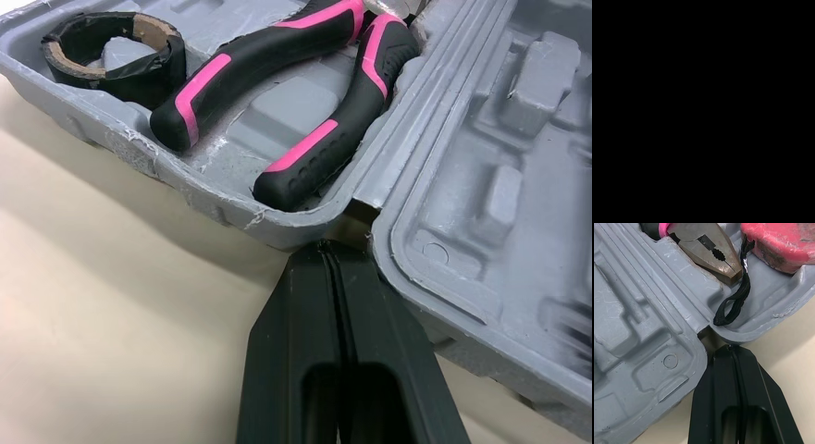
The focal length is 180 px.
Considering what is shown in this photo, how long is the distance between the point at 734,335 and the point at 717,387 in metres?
0.029

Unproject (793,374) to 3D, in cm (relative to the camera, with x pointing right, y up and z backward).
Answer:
(4.7, -2.2, -9.3)

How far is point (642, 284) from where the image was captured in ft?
0.337

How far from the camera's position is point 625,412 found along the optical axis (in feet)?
0.304

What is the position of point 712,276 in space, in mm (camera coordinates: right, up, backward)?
(5, 32, -100)

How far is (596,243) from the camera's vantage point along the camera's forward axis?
123mm

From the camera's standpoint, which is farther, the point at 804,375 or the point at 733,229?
the point at 733,229

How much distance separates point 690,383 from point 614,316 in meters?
0.056

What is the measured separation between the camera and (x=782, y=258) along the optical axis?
99 mm

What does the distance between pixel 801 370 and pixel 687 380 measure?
0.198 ft

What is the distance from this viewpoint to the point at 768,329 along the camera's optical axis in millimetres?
84

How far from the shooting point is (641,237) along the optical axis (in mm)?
117

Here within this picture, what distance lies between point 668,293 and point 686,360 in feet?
0.122

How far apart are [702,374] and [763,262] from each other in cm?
7.8

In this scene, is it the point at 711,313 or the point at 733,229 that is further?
the point at 733,229

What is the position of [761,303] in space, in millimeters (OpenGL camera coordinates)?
(32, 17, -102)

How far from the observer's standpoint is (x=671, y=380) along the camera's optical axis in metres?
0.083

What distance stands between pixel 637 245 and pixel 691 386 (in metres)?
0.093

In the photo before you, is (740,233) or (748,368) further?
(740,233)

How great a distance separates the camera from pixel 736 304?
95 millimetres

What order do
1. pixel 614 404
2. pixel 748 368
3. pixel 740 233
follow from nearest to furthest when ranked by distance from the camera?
pixel 748 368 → pixel 614 404 → pixel 740 233

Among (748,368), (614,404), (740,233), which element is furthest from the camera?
(740,233)

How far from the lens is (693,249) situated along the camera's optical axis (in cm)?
11.0
